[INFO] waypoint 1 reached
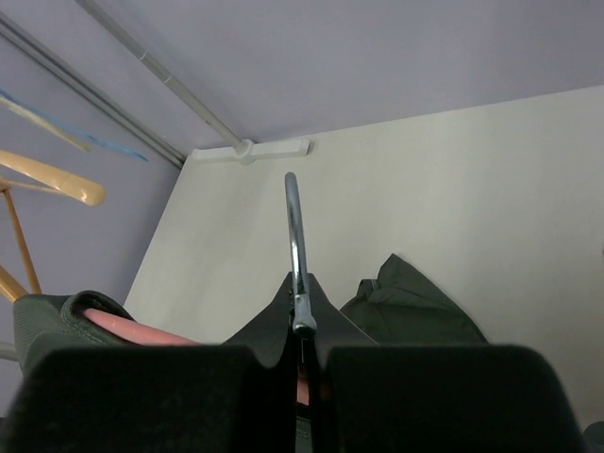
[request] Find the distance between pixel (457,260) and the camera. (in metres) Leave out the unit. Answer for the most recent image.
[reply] 0.520
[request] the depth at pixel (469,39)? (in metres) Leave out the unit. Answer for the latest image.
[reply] 0.510
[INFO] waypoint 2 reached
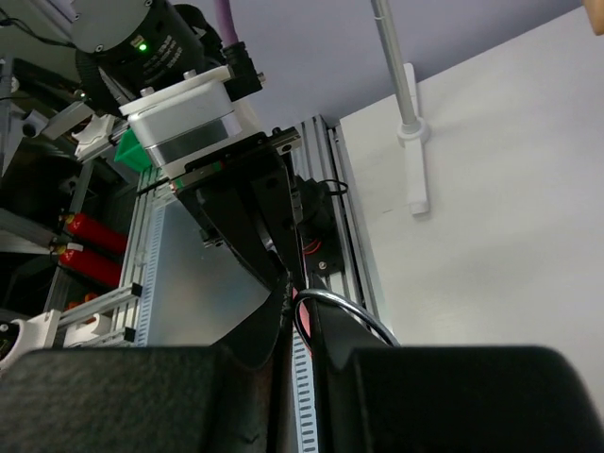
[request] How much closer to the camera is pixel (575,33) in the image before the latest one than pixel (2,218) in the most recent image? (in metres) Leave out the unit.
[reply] 1.361
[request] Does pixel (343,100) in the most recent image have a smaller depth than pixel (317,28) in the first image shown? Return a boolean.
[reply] False
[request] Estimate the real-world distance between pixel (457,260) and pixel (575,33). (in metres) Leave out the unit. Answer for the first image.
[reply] 0.327
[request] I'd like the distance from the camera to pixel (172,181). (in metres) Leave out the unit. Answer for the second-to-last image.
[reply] 1.027
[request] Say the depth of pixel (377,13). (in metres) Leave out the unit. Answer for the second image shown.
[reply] 0.499
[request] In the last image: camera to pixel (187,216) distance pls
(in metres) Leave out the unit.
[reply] 0.911
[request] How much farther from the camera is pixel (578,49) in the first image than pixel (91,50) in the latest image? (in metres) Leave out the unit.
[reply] 0.293
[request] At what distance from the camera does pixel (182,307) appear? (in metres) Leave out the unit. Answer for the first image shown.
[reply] 0.766
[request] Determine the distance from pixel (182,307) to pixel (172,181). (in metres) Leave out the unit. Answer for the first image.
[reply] 0.411
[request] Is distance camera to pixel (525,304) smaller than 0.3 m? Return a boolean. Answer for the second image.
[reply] False
